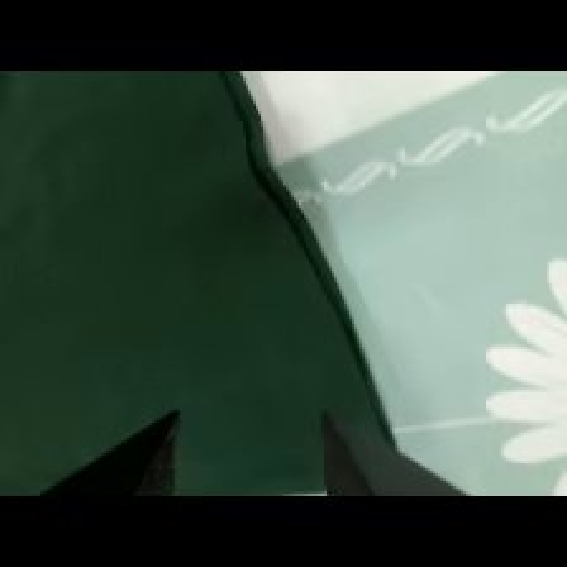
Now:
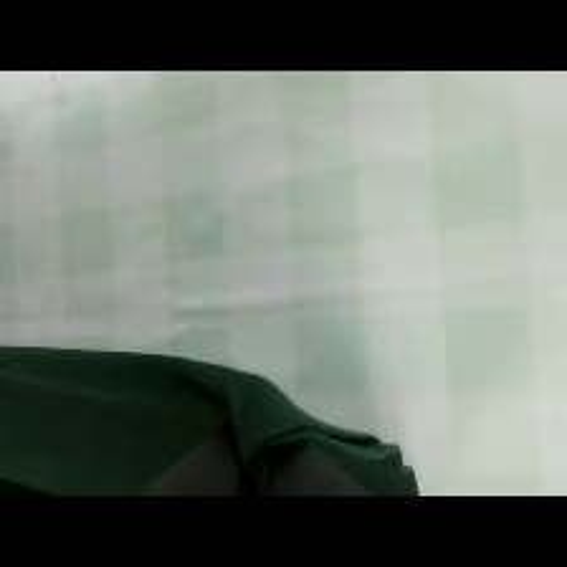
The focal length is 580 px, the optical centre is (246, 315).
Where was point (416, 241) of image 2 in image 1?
out of view
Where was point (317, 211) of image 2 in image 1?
out of view
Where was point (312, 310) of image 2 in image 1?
out of view
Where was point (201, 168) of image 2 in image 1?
out of view
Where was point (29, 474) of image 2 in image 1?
out of view
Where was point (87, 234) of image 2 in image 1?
out of view
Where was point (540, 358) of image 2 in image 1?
out of view
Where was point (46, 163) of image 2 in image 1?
out of view
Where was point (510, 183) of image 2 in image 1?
out of view
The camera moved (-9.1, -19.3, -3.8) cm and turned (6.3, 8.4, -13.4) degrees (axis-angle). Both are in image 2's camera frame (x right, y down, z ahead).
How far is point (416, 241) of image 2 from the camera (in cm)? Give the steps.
In image 1: out of view, so can't triangulate
Depth by eye ~ 31.0 cm
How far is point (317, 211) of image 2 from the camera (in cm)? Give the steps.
In image 1: out of view, so can't triangulate
Depth by eye ~ 33.2 cm
